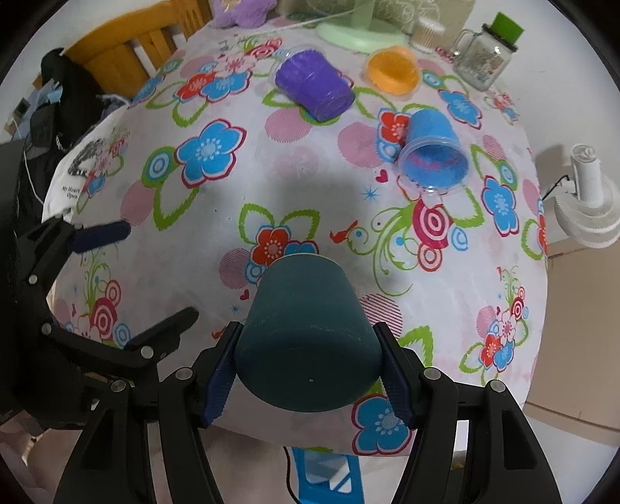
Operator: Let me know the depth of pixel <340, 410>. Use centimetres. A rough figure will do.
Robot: 20 cm
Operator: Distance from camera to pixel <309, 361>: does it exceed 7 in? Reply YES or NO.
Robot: NO
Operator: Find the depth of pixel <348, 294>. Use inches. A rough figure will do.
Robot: 4 in
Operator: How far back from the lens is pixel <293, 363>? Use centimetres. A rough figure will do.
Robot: 8 cm
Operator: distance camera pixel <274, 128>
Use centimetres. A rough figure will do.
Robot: 24 cm
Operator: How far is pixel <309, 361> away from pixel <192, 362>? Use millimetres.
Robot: 176 mm
